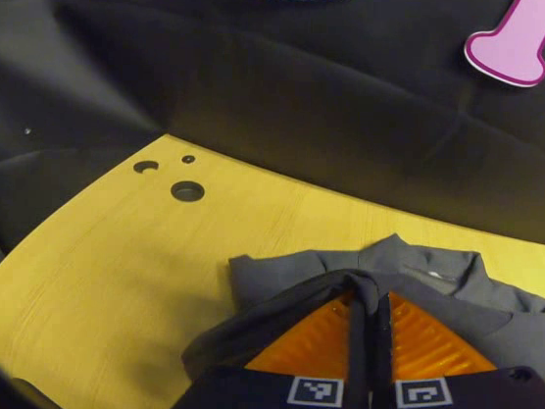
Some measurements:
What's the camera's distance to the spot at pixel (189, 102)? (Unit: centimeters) 50.0 centimeters
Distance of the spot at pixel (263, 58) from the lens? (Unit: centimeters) 38.3 centimeters
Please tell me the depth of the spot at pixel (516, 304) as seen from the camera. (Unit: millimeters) 354 millimeters
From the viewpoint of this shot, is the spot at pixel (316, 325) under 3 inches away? no
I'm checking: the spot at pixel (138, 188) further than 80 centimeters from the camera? no
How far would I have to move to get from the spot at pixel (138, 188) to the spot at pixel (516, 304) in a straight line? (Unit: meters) 0.630 meters
